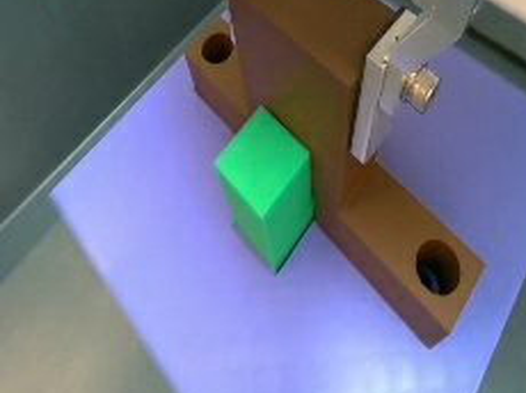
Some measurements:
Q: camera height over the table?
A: 23.9 cm
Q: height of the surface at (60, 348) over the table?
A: 0.0 cm
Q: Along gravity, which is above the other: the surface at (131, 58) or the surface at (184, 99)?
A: The surface at (184, 99)
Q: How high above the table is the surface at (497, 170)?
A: 5.3 cm
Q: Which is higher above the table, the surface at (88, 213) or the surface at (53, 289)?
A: The surface at (88, 213)
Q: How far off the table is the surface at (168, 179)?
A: 5.2 cm
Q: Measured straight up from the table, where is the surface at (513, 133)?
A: 5.4 cm
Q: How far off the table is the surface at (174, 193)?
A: 5.2 cm
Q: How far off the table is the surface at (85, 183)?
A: 5.2 cm
